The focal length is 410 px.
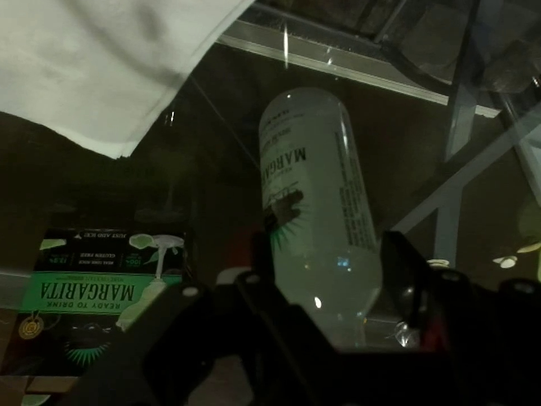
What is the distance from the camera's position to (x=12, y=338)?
10.44 inches

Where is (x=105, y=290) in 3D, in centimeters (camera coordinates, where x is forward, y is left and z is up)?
(28.7, 11.7, -6.2)

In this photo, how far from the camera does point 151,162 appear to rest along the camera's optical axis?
0.908 feet

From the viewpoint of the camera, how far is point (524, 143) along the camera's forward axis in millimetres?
263

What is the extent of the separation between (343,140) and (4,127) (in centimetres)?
20.8

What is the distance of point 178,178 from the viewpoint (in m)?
0.290

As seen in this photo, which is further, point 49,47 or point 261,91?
point 261,91

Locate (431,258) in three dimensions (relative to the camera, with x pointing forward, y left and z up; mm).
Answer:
(380, -145, -50)

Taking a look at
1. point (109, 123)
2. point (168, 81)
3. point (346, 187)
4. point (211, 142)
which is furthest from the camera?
point (211, 142)

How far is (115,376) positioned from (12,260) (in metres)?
0.386

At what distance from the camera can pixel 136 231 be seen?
1.040 feet

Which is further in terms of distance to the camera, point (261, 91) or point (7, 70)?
point (261, 91)

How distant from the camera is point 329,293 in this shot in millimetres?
152

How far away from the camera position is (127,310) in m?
0.281

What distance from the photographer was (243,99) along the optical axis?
0.763 ft

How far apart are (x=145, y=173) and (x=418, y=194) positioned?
0.197m

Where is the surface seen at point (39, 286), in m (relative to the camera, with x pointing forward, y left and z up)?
(0.285, 0.163, -0.059)

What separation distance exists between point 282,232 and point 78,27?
0.399 ft

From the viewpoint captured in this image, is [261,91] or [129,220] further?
[129,220]

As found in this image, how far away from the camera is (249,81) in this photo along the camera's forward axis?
0.222 meters

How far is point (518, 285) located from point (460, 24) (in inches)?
5.26

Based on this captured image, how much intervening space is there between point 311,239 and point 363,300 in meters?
0.029

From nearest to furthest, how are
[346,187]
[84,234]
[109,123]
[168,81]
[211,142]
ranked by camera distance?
[346,187] < [168,81] < [109,123] < [211,142] < [84,234]
